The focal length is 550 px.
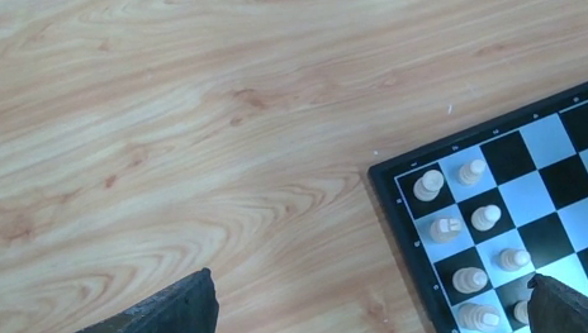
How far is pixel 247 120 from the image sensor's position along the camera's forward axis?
0.409 meters

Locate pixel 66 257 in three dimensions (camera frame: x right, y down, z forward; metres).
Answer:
(-0.154, 0.064, 0.396)

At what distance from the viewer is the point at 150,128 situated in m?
0.413

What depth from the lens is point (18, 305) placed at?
1.284 feet

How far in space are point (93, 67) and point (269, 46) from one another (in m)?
0.127

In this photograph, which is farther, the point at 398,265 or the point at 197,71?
the point at 197,71

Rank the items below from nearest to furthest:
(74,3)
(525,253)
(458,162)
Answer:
(525,253)
(458,162)
(74,3)

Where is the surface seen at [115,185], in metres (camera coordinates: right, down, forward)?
(-0.122, 0.014, 0.405)

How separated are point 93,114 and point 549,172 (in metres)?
0.326

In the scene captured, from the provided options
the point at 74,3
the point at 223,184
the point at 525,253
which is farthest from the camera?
the point at 74,3

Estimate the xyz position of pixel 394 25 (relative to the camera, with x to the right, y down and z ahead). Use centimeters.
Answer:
(7.6, -10.5, 41.7)

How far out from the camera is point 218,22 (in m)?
0.428

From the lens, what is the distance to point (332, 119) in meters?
0.404

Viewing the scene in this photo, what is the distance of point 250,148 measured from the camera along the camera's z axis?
40.3 centimetres

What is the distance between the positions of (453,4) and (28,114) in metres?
0.319

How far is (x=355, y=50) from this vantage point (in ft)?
1.360

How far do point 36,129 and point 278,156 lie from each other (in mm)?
171

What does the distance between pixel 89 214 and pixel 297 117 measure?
0.159 metres

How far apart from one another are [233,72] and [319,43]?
67 mm

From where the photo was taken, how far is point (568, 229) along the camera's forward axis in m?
0.353

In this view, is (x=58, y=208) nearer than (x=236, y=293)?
No

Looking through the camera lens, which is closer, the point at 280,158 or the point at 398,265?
the point at 398,265

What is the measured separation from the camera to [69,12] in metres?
0.439
